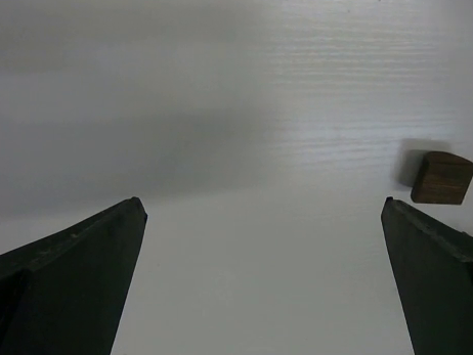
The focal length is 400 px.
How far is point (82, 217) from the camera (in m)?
0.230
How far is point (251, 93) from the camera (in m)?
0.215
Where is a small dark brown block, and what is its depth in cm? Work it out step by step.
Position in the image: (444, 176)
Edge pixels: (435, 202), (452, 154)
Apparent span = √((452 − 435)² + (202 − 154)²) = 51 px
True span ≈ 3.2 cm
Distance from the camera = focal length × true span / apparent span = 400 × 3.2 / 51 = 25.1 cm
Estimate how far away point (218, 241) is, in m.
0.256
